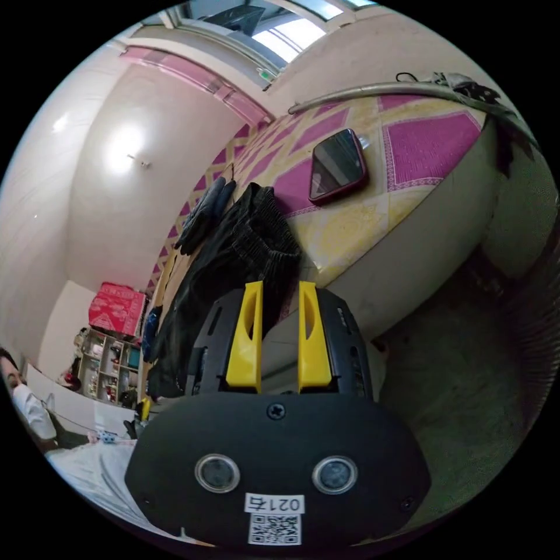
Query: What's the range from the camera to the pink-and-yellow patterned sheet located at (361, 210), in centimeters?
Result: Around 16.9 cm.
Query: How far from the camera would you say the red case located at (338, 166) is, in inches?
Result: 8.0 in, roughly.
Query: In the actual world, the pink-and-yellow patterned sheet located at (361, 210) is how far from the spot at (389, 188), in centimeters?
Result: About 4.6 cm, straight-line.
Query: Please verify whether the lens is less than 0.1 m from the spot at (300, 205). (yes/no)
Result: no
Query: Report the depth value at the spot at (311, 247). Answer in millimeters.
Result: 205 mm, roughly.
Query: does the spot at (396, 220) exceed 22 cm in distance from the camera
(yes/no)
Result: no
